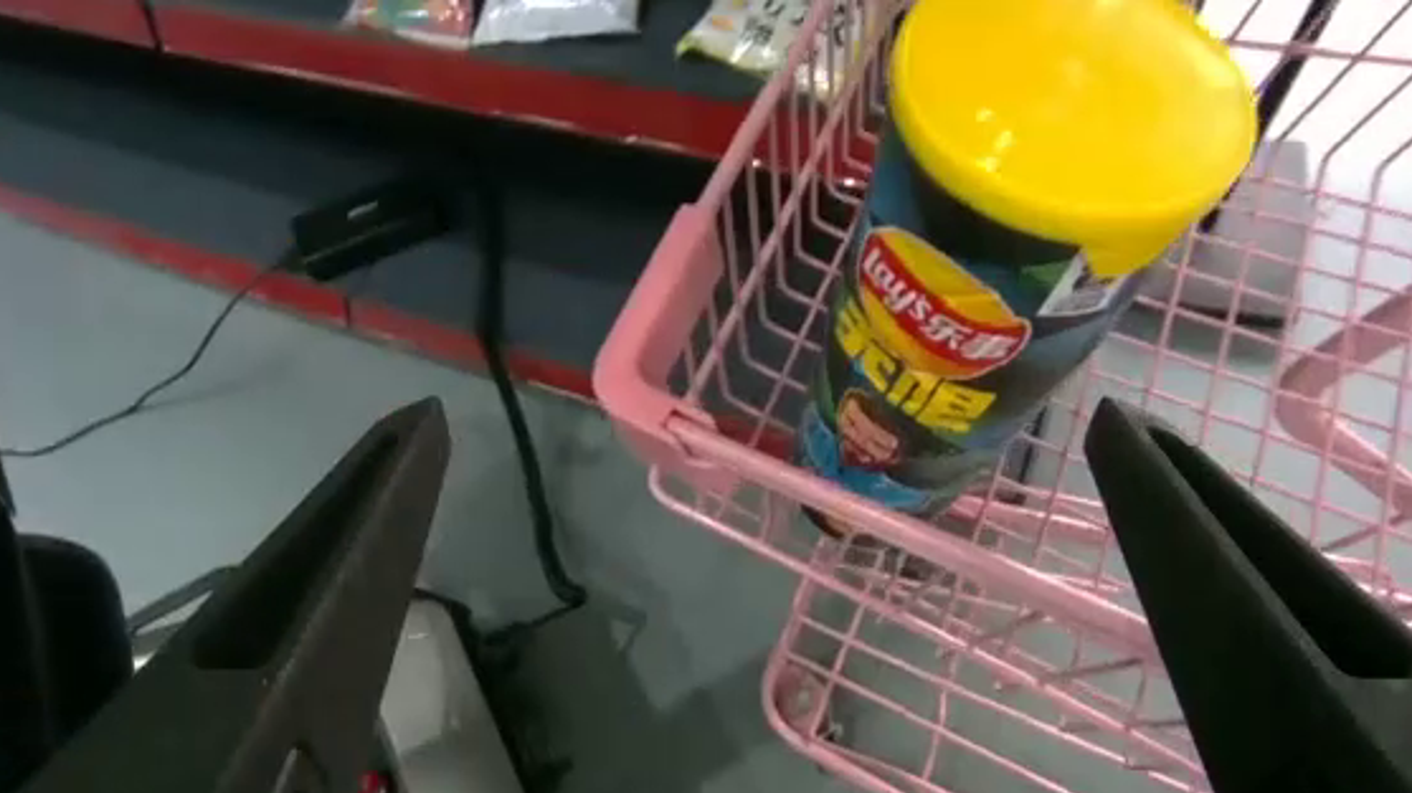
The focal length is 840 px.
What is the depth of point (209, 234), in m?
1.183
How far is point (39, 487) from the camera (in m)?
1.200
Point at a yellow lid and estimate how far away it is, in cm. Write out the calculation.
Location: (1071, 102)
Edge pixels: (901, 138), (1253, 138)
Size in pixels = 1253 − 901 = 352 px
Real size ≈ 6.5 cm
Depth = focal length × real size ÷ size in pixels = 840 × 6.5 ÷ 352 = 15.5 cm
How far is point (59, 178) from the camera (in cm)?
129.7
